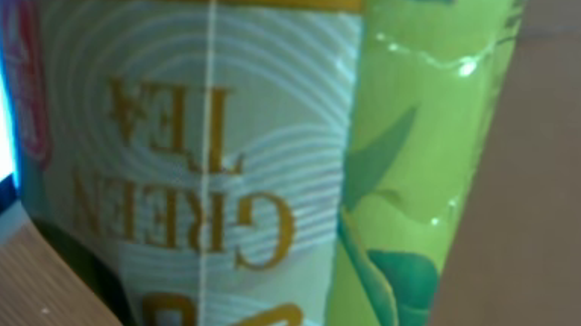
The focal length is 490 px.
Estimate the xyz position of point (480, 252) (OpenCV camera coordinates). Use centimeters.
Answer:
(9.8, 4.6, 26.6)

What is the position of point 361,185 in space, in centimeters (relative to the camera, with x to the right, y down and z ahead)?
(0.8, 0.2, 5.6)

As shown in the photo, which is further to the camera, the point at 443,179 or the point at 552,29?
the point at 552,29

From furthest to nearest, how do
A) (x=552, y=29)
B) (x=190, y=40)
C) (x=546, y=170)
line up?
(x=546, y=170) > (x=552, y=29) > (x=190, y=40)

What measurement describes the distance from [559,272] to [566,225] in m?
0.03

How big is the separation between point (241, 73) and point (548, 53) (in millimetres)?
183

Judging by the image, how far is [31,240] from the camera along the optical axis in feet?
0.63

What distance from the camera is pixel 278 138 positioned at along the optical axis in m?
0.05

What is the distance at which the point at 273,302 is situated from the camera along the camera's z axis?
0.06 metres

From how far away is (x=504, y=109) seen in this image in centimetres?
21.4

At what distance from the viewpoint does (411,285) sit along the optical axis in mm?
63

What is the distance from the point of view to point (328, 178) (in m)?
0.06

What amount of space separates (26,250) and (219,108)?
0.17 metres

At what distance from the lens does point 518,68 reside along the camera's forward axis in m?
0.20

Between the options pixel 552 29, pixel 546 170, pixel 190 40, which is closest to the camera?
pixel 190 40

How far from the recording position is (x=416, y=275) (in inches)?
2.49

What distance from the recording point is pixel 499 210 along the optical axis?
0.25m

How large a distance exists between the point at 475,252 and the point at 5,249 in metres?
0.22

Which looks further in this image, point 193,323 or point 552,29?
point 552,29

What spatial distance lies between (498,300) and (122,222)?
275mm

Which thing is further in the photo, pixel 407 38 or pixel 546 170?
pixel 546 170

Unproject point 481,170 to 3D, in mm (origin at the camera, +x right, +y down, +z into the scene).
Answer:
(88, 3, 234)
